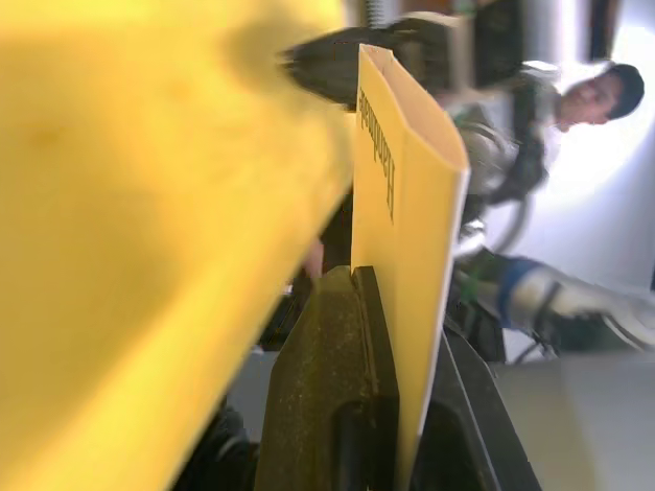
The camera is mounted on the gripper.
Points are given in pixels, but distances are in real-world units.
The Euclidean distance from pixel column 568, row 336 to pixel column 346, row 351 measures 13.1 in.
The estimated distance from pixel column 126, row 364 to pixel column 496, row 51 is 8.2 in.
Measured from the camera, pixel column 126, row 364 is 5.1 in away.
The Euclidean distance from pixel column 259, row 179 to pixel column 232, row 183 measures 1.2 in.
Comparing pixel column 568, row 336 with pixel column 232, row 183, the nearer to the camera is pixel column 232, row 183.
